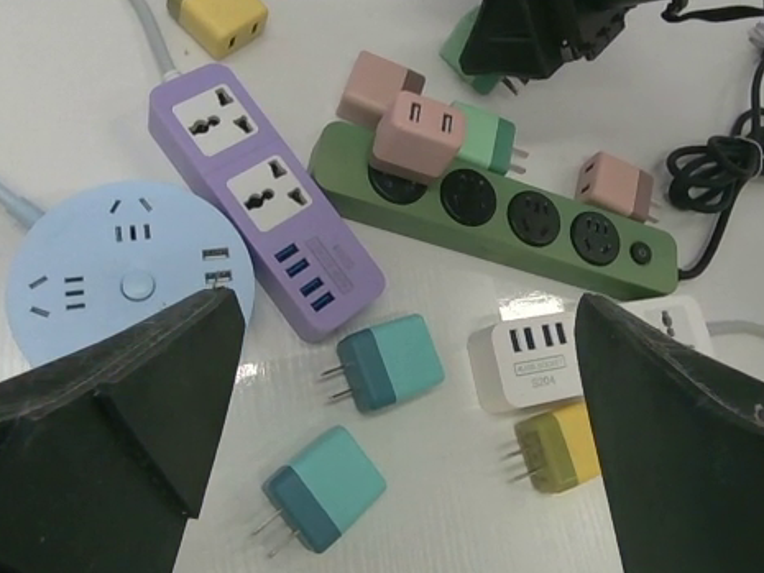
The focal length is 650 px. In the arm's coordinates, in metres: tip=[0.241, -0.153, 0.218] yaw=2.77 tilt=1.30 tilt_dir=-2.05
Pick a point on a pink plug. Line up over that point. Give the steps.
Pink plug: pixel (421, 133)
Where the gripper would land: (269, 406)
Offset right in the picture ≈ 0.052 m
Offset up in the picture ≈ 0.130 m
Picture right, in the arm's axes = (cos(yaw), sin(yaw)) = (cos(2.77), sin(2.77)) = (-0.932, 0.363)
Picture up, in the arm's axes = (-sin(yaw), cos(yaw)) = (-0.363, -0.932)
Move = offset right * picture right + offset up * picture up = 0.052 * (-0.932, 0.363) + 0.130 * (-0.363, -0.932) = (-0.096, -0.102) m
Target = tip + move = (0.241, -0.153) + (-0.096, -0.102) = (0.145, -0.255) m
Distance to move = sqrt((-0.096)^2 + (-0.102)^2) = 0.140 m
Lined up before moving (within 0.02 m)? 0.140 >= 0.02, so no
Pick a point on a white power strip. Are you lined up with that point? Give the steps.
White power strip: pixel (523, 360)
Where the gripper would land: (269, 406)
Offset right in the picture ≈ 0.134 m
Offset up in the picture ≈ 0.029 m
Picture right, in the arm's axes = (cos(yaw), sin(yaw)) = (cos(2.77), sin(2.77)) = (-0.932, 0.363)
Picture up, in the arm's axes = (-sin(yaw), cos(yaw)) = (-0.363, -0.932)
Move = offset right * picture right + offset up * picture up = 0.134 * (-0.932, 0.363) + 0.029 * (-0.363, -0.932) = (-0.135, 0.022) m
Target = tip + move = (0.241, -0.153) + (-0.135, 0.022) = (0.106, -0.131) m
Distance to move = sqrt((-0.135)^2 + 0.022^2) = 0.137 m
Lined up (within 0.02 m)? 0.137 >= 0.02, so no
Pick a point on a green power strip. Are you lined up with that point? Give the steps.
Green power strip: pixel (482, 215)
Where the gripper would land: (269, 406)
Offset right in the picture ≈ 0.109 m
Offset up in the picture ≈ 0.112 m
Picture right, in the arm's axes = (cos(yaw), sin(yaw)) = (cos(2.77), sin(2.77)) = (-0.932, 0.363)
Picture up, in the arm's axes = (-sin(yaw), cos(yaw)) = (-0.363, -0.932)
Move = offset right * picture right + offset up * picture up = 0.109 * (-0.932, 0.363) + 0.112 * (-0.363, -0.932) = (-0.142, -0.065) m
Target = tip + move = (0.241, -0.153) + (-0.142, -0.065) = (0.099, -0.218) m
Distance to move = sqrt((-0.142)^2 + (-0.065)^2) = 0.156 m
Lined up (within 0.02 m)? 0.156 >= 0.02, so no
